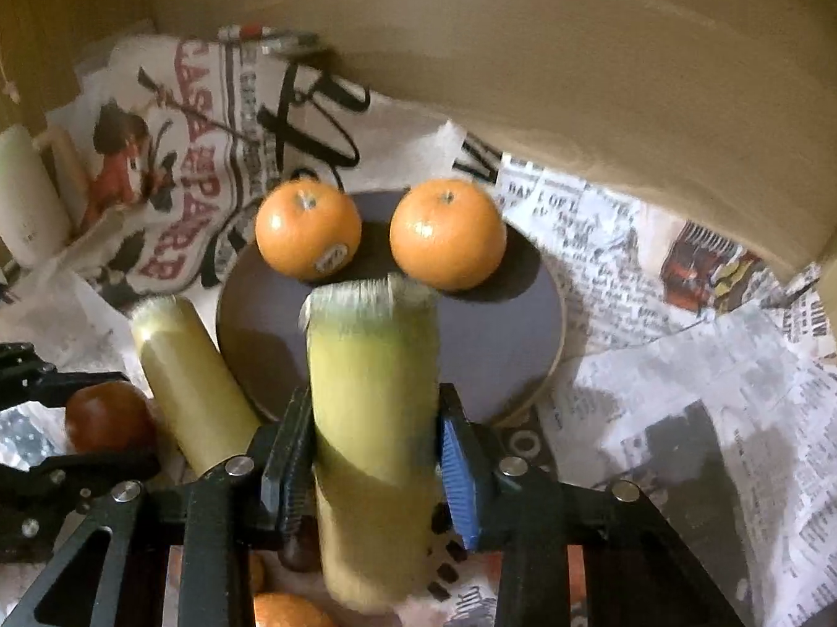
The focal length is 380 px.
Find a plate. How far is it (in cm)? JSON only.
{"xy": [507, 344], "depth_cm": 19.1}
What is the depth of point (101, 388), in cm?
13.8
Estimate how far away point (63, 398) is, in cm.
14.4
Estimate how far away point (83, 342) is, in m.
0.20
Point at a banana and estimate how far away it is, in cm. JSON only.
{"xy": [374, 387], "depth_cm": 9.0}
